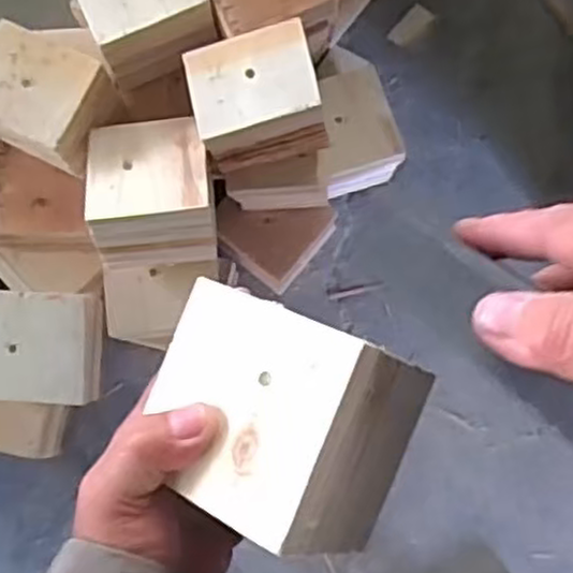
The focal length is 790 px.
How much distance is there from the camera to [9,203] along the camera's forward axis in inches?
26.11

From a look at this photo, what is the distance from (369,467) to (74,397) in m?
0.360

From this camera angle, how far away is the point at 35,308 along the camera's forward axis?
653 mm

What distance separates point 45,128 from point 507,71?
0.494m

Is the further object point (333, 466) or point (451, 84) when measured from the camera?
point (451, 84)

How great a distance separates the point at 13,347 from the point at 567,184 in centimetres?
58.1

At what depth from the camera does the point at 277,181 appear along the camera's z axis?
2.176ft

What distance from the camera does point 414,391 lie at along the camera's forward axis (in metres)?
0.366

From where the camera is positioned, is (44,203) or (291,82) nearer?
(291,82)

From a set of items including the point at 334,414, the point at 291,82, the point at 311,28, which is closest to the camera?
the point at 334,414

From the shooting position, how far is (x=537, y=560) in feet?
2.459

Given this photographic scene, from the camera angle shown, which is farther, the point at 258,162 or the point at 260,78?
the point at 258,162

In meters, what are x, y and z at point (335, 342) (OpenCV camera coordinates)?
(0.019, 0.023, 0.323)

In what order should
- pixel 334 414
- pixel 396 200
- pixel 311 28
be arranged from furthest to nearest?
pixel 396 200, pixel 311 28, pixel 334 414

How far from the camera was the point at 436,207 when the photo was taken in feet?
2.636

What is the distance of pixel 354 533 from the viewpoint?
14.05 inches

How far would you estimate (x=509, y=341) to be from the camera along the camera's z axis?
28.4 cm

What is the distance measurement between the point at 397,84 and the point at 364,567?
48.4 centimetres

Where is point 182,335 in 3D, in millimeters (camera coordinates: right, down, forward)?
(-48, 22, 360)

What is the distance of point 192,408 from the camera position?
336 millimetres

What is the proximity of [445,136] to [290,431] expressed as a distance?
0.557 meters

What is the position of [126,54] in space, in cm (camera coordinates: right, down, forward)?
(-12.8, -18.5, 62.4)

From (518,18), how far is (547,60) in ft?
0.171
